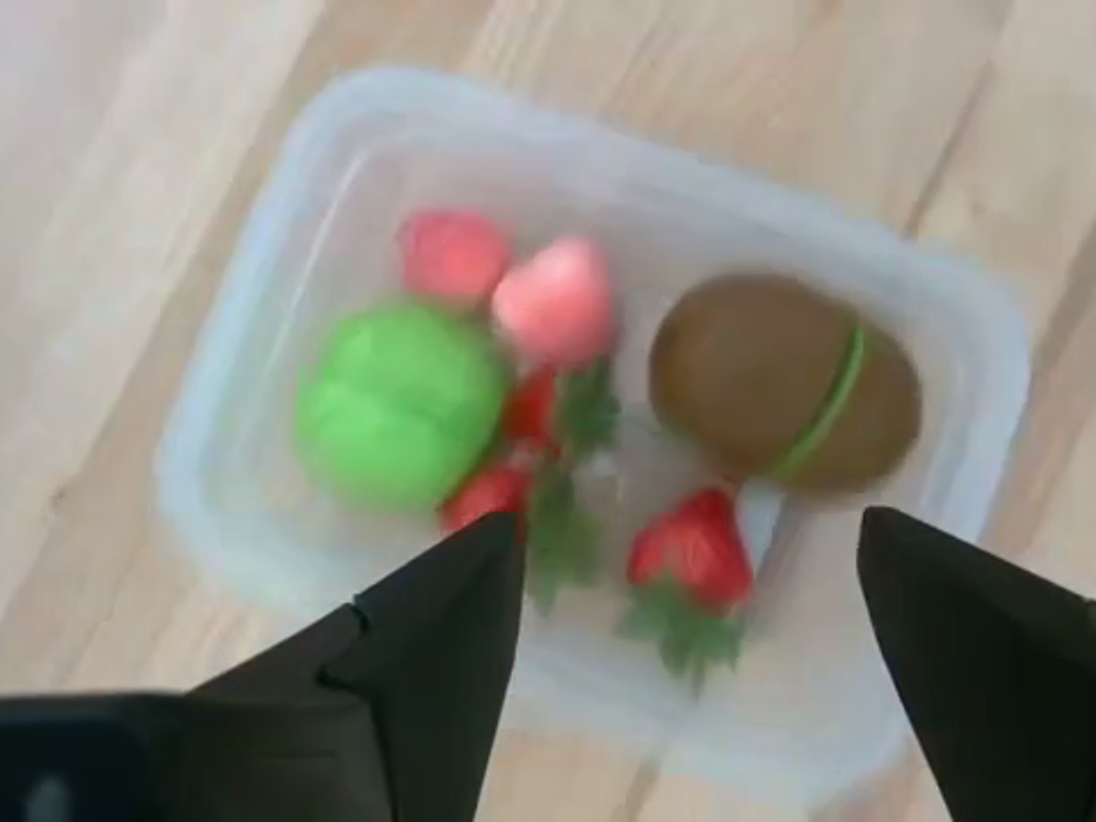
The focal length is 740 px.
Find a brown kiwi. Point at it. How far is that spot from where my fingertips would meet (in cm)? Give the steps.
Where the fingertips would meet: pixel (699, 548), depth ~ 11.0 cm
Brown kiwi: pixel (782, 382), depth ~ 15.8 cm
Ahead = object depth - fingertip depth = 15.8 - 11.0 = 4.8 cm
Right of the fingertips ~ 2.2 cm
Down from the fingertips ~ -2.7 cm
Distance = sqrt(ahead**2 + right**2 + down**2) = sqrt(4.8**2 + 2.2**2 + (-2.7)**2) = 5.9 cm
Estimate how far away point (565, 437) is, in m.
0.190
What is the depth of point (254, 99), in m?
0.221
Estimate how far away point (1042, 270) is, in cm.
20.6
